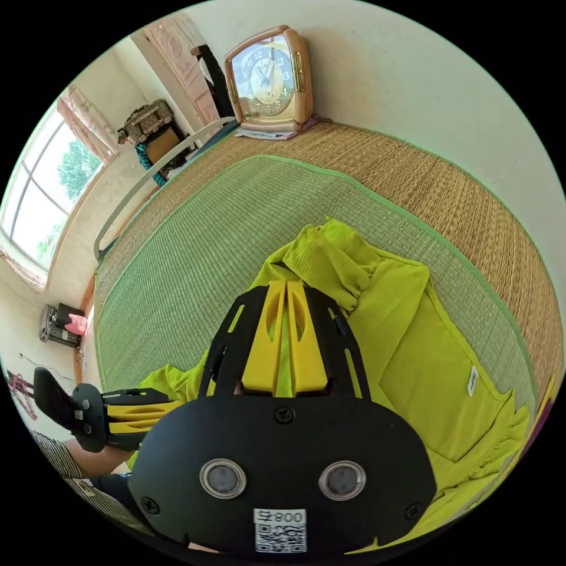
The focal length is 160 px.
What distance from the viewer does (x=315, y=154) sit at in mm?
329

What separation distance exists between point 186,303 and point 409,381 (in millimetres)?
353

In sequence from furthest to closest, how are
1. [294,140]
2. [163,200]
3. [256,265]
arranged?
[163,200]
[294,140]
[256,265]

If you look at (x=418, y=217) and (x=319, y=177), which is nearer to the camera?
(x=418, y=217)

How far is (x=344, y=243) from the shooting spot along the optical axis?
7.65 inches

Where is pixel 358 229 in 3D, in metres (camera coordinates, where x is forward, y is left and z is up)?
(0.227, -0.112, 0.089)

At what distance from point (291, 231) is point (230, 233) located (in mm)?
121

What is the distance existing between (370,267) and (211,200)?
0.396m

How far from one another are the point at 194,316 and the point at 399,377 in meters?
0.305

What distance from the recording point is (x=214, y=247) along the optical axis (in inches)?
11.58

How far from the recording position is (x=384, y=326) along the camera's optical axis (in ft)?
0.548

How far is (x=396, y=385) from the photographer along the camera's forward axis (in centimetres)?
14.3

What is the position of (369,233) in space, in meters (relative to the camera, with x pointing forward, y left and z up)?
(0.220, -0.127, 0.082)

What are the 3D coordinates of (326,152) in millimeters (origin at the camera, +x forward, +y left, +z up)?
(322, -106, 339)

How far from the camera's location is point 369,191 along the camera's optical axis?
0.247 meters

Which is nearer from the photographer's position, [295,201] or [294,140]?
[295,201]

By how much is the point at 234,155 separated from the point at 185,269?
461 mm

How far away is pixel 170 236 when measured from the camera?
0.363 meters

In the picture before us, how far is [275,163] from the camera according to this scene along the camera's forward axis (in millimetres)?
354

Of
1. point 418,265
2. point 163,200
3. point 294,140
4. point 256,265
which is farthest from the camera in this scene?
point 163,200

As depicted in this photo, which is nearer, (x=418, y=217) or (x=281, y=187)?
(x=418, y=217)

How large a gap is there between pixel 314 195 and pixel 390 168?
0.641 feet

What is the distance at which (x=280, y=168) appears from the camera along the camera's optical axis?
338mm
